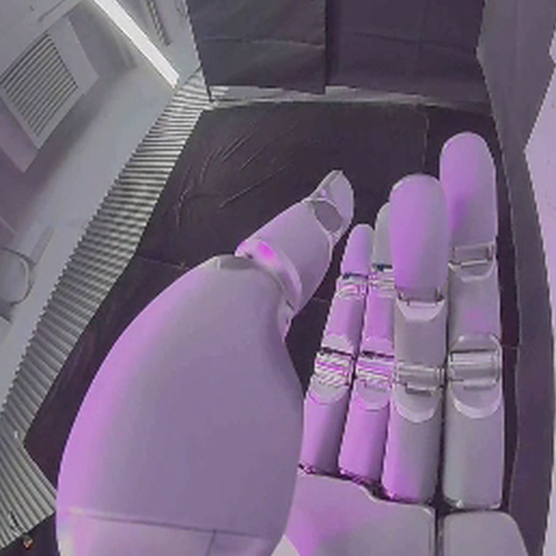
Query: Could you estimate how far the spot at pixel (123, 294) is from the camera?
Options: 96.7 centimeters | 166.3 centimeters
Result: 96.7 centimeters
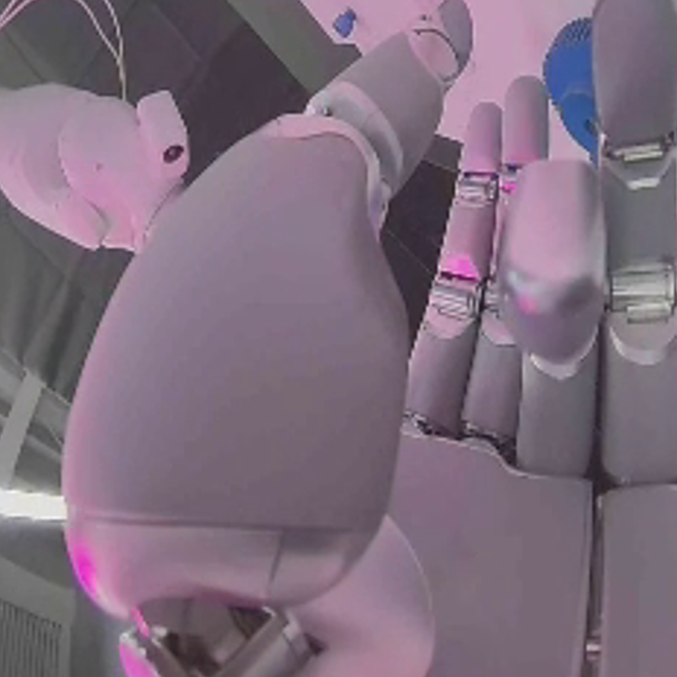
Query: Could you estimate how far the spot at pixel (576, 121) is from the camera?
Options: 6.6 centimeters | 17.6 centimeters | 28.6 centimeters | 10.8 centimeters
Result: 10.8 centimeters
